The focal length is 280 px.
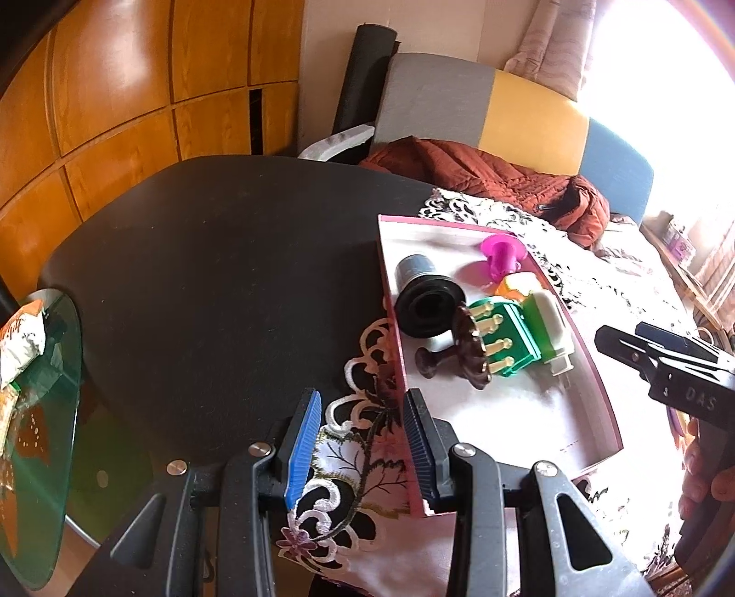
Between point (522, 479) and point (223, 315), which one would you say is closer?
point (522, 479)

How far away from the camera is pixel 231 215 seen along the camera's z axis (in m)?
0.353

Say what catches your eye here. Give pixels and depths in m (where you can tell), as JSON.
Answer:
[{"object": "brown knobbed massager", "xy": [469, 352], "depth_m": 0.174}, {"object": "dark round table", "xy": [221, 276], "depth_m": 0.271}, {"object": "pink-edged shallow box", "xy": [607, 404]}, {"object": "glass side table", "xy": [42, 413]}, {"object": "black cylinder", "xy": [425, 294], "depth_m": 0.205}]

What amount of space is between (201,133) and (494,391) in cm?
105.3

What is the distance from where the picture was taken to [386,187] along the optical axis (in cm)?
44.0

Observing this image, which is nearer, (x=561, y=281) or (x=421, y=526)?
(x=421, y=526)

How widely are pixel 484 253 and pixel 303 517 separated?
0.319 meters

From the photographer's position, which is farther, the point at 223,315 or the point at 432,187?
the point at 432,187

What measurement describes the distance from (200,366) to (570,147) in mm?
1153

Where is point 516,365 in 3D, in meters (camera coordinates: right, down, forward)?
(0.127, 0.036, 0.205)

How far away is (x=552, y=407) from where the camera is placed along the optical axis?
0.196 meters

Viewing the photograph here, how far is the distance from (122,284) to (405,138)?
86.8 cm

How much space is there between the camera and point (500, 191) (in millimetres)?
599

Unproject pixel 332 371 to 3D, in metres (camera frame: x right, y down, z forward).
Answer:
(-0.022, 0.038, 0.212)

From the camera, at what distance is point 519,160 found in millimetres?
744

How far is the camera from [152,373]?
192 mm

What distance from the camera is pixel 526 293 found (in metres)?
0.251

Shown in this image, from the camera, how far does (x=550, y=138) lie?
652mm
